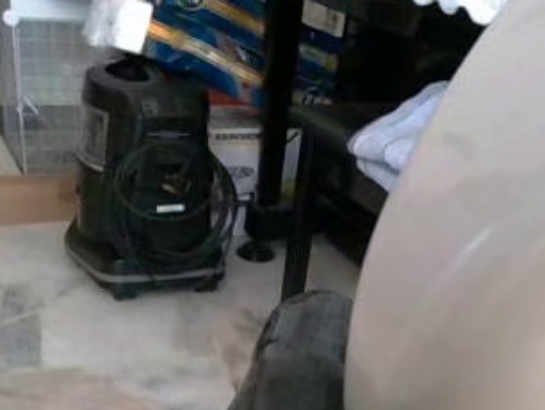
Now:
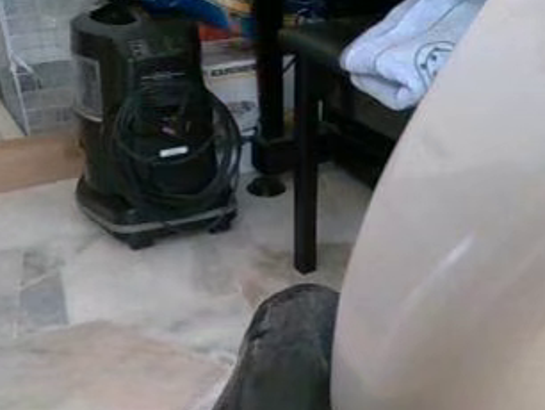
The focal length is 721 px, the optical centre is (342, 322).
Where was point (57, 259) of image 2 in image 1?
[38, 300]
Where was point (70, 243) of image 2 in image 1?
[53, 285]
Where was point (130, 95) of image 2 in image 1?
[135, 149]
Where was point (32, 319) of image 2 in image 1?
[4, 359]
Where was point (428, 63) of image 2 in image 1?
hidden
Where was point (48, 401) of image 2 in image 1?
out of view
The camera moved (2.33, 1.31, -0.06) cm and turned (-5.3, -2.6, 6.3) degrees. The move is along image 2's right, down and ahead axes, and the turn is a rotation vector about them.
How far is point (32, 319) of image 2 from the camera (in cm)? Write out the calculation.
In image 1: (4, 359)
Lens distortion: small
With the camera's turn undone = (4, 359) rotated by (5.3, 2.6, -6.3) degrees = (46, 327)
Disparity in x = 46 - 32 = 14 px
Pixels from centre = 46 - 342 = -296 px
Depth = (focal length * move right - pixels from centre * move ahead) / disparity = (721 * 2.33 - (-296) * (-0.06)) / 14 = (1679.93 - 17.76) / 14 = 1662.17 / 14 = 118.7 cm
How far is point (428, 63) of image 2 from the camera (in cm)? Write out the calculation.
In image 1: hidden, so can't triangulate
Depth ≈ 88.2 cm
